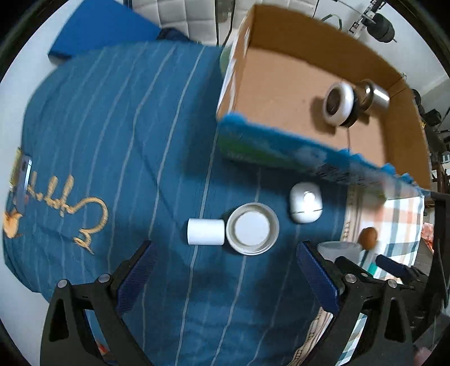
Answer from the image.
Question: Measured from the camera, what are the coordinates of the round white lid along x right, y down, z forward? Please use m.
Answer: 0.033, 0.046, 0.209

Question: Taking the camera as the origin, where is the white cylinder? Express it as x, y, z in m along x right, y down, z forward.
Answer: -0.024, 0.049, 0.206

